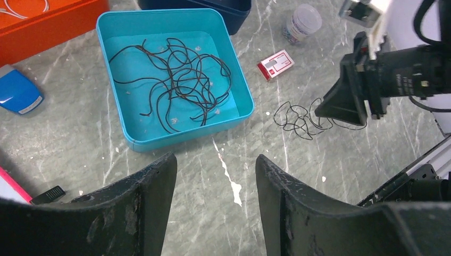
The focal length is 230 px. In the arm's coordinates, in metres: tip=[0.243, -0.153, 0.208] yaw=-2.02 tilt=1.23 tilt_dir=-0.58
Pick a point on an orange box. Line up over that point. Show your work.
Orange box: at (30, 34)
Where the gripper would land: (171, 181)
Error right in the image: about -0.190 m
Error up in the image: about 0.162 m
Image right, in the arm's axes = (cos(yaw), sin(yaw)) = (cos(-2.02), sin(-2.02)) = (-0.434, -0.901)
Image up, in the arm's axes = (-sin(yaw), cos(yaw)) = (0.901, -0.434)
Move = error right * image right + error up * image up = -0.190 * (-0.434, -0.901) + 0.162 * (0.901, -0.434) = (0.228, 0.101) m
Target = tip + move = (0.243, -0.153) + (0.228, 0.101) = (0.471, -0.052) m
Distance to move = sqrt(0.228^2 + 0.101^2) = 0.249 m
Lined up before moving (within 0.02 m)? 0.249 >= 0.02, so no
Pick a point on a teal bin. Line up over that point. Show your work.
Teal bin: at (193, 25)
Where the gripper would land: (171, 181)
Error right in the image: about 0.011 m
Error up in the image: about 0.254 m
Image right, in the arm's axes = (cos(yaw), sin(yaw)) = (cos(-2.02), sin(-2.02)) = (-0.434, -0.901)
Image up, in the arm's axes = (-sin(yaw), cos(yaw)) = (0.901, -0.434)
Move = error right * image right + error up * image up = 0.011 * (-0.434, -0.901) + 0.254 * (0.901, -0.434) = (0.224, -0.120) m
Target = tip + move = (0.243, -0.153) + (0.224, -0.120) = (0.467, -0.273) m
Distance to move = sqrt(0.224^2 + (-0.120)^2) = 0.254 m
Lined up before moving (within 0.02 m)? 0.254 >= 0.02, so no
